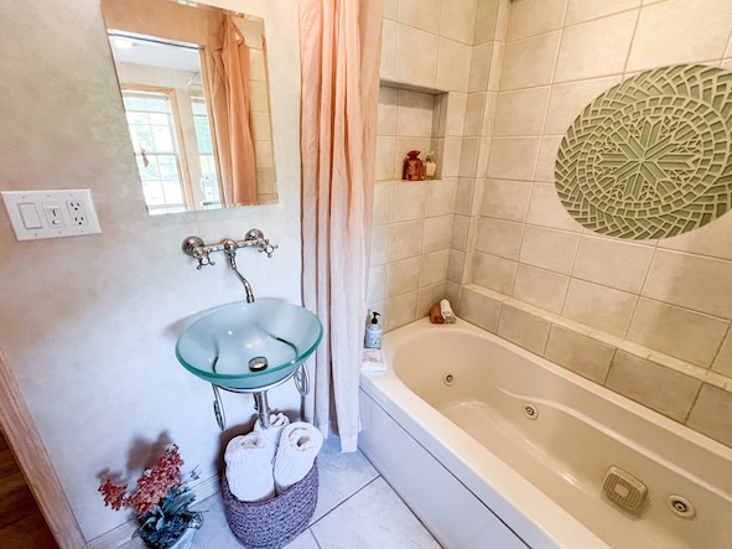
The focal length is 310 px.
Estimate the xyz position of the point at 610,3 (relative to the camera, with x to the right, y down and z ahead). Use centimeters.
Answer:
(86, -96, 112)

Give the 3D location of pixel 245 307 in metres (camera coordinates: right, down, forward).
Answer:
(-0.44, 0.12, 1.13)

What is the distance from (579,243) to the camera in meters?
1.34

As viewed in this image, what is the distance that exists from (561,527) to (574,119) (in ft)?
4.55

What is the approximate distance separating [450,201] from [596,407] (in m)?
1.13

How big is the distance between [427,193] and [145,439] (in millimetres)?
1547

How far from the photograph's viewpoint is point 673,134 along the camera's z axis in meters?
1.05

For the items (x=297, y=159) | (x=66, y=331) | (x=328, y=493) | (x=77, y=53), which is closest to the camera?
(x=77, y=53)

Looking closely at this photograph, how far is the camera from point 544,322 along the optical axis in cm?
147

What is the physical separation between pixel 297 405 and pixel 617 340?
1411 millimetres

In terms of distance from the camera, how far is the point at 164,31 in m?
0.84

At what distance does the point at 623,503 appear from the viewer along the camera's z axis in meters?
1.23

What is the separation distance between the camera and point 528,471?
55.5 inches

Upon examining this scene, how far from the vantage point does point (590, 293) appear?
4.42ft

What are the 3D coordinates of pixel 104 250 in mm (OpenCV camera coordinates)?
(-742, -67, 869)

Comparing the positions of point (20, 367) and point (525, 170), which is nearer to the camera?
point (20, 367)

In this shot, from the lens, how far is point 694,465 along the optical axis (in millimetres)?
1086

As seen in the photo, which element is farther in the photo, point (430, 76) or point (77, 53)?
point (430, 76)

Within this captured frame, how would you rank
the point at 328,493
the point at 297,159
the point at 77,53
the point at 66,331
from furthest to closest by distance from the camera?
1. the point at 328,493
2. the point at 297,159
3. the point at 66,331
4. the point at 77,53

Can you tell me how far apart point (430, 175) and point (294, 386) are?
4.05 ft

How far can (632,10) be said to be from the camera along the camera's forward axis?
1078 millimetres

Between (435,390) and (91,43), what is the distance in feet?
6.11

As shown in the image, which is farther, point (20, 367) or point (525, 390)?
point (525, 390)
